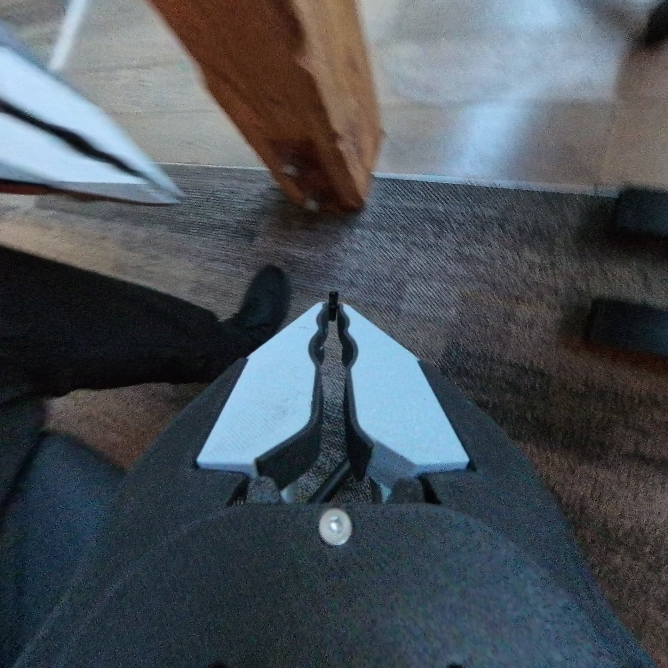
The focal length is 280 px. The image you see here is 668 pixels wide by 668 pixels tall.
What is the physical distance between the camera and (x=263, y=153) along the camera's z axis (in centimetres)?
52.2

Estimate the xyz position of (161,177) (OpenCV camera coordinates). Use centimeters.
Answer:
(-12.8, -11.6, 20.7)

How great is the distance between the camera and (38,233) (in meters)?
1.02

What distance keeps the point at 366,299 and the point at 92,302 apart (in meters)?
0.46

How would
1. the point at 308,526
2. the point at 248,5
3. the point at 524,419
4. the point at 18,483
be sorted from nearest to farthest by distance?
1. the point at 308,526
2. the point at 18,483
3. the point at 248,5
4. the point at 524,419

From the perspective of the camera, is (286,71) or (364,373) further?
(286,71)

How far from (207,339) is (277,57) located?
0.40m

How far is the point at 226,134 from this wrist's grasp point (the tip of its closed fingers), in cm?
89.0

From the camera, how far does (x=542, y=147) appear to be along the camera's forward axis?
53.5cm

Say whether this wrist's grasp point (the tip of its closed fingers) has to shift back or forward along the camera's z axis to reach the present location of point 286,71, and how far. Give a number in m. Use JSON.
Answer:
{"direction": "forward", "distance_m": 0.200}

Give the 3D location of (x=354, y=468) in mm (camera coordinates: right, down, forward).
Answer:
(6, 38, 79)

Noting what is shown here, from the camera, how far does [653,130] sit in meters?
0.48

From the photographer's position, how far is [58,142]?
0.17 m

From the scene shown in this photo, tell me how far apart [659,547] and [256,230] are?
0.96 metres

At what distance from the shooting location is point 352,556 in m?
0.05

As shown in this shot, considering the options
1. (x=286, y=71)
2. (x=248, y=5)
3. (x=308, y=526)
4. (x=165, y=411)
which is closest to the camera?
(x=308, y=526)

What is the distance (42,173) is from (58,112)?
0.04 m

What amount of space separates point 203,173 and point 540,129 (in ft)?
2.67

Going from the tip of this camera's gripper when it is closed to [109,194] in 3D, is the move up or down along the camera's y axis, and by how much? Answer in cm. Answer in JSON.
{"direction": "up", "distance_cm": 8.0}

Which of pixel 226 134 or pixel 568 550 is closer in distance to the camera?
pixel 568 550

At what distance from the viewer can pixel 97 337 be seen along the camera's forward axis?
0.32m

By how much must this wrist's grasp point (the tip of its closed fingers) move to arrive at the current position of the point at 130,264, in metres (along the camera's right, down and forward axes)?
(-0.618, -0.198, 0.699)

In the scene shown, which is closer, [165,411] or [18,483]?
[18,483]

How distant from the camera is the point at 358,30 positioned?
43.7cm

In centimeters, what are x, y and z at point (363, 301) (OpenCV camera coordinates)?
(6.4, -7.0, 61.3)

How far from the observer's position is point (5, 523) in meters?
0.22

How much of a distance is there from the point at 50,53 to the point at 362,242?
5.421 feet
